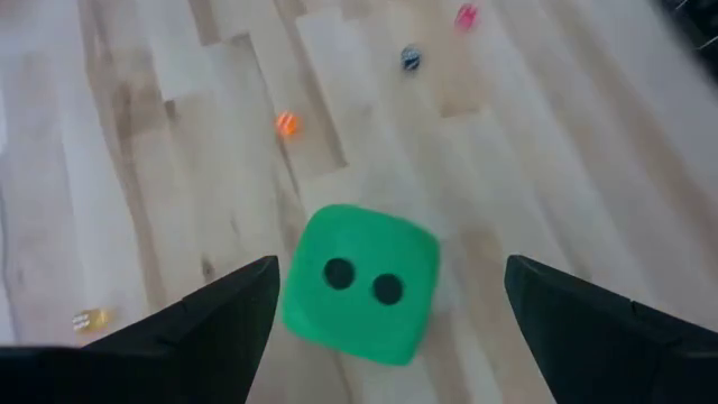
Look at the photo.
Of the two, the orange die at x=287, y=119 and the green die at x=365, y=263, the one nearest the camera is the green die.
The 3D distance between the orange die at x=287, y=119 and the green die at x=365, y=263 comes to 159 mm.
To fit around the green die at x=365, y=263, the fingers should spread 76 mm.
